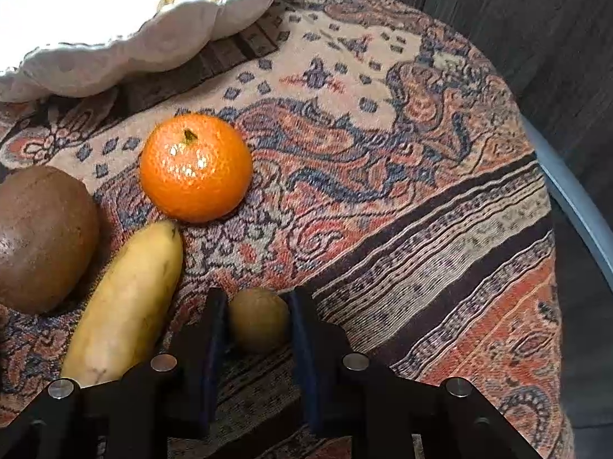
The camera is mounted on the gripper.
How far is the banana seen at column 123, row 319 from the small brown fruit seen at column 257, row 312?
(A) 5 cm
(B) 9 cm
(A)

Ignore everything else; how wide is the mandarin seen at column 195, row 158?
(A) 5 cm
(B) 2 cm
(A)

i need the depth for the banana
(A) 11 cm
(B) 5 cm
(A)

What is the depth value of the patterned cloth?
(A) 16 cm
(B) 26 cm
(A)

